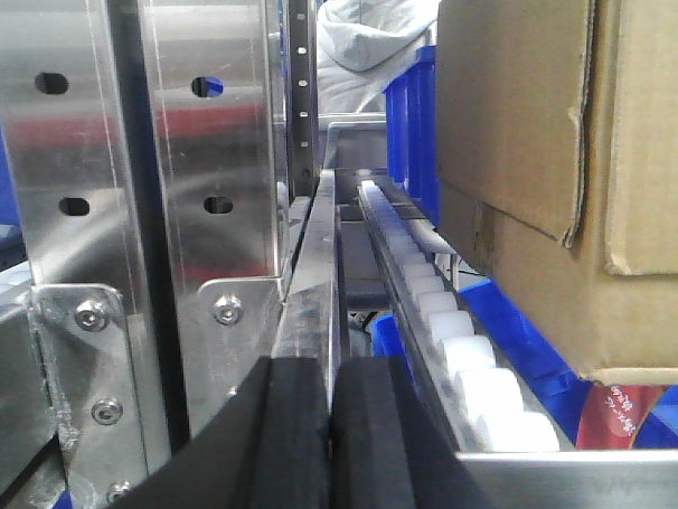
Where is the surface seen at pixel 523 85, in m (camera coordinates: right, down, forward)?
(0.088, -0.081, 0.268)

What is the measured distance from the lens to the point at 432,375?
0.249m

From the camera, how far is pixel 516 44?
27.4cm

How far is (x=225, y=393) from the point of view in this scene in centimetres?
27.1

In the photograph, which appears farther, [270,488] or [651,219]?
[651,219]

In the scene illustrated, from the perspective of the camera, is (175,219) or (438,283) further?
(438,283)

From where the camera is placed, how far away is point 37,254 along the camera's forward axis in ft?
0.780

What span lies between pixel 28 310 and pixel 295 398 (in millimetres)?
202

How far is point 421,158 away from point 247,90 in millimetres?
421

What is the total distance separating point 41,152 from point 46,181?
13 millimetres

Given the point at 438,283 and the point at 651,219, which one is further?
the point at 438,283

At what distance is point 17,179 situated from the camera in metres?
0.227

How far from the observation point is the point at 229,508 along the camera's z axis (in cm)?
6.5

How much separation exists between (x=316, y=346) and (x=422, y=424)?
0.133m

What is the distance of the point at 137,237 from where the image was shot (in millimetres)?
238

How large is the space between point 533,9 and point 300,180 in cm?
59.2

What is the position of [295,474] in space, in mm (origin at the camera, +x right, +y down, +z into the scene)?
(-6, 28, 73)

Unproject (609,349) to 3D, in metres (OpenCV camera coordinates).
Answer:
(0.102, 0.036, 0.216)

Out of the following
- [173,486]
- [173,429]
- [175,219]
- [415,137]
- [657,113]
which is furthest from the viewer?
[415,137]

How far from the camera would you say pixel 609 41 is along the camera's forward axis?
0.188m

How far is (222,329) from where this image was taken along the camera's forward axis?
26.1 centimetres

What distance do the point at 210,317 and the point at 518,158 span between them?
6.69 inches

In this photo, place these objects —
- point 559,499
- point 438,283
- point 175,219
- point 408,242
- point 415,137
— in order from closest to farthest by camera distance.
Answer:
point 559,499
point 175,219
point 438,283
point 408,242
point 415,137
